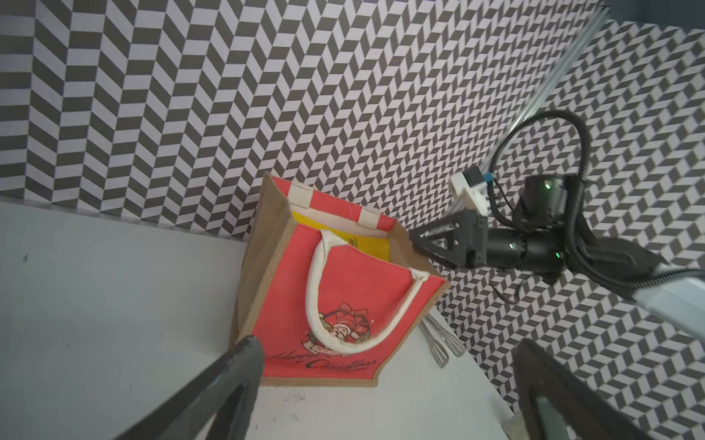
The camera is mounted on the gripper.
Pixel (506, 113) is how far from the camera?
[A] 21.5 inches
[B] 43.3 inches
[C] 30.5 inches
[D] 61.5 inches
C
Distance from camera to pixel (338, 28) minus distance to pixel (129, 287): what is it?
[A] 1.8 inches
[B] 3.1 inches
B
Which object has the greater depth, pixel (530, 423) or pixel (435, 294)?
[A] pixel (530, 423)
[B] pixel (435, 294)
B
Tell me how far into the scene pixel (396, 346) sits, measured from the camera.
[A] 15.9 inches
[B] 24.5 inches
[C] 10.3 inches
A
Is the camera more than 2 inches away from pixel (551, 365)?
[A] Yes
[B] No
A
Please compute the straight-line distance between pixel (396, 346) and pixel (129, 287).
[A] 99.7 inches
[B] 16.5 inches
[C] 30.0 inches
[D] 54.7 inches
B
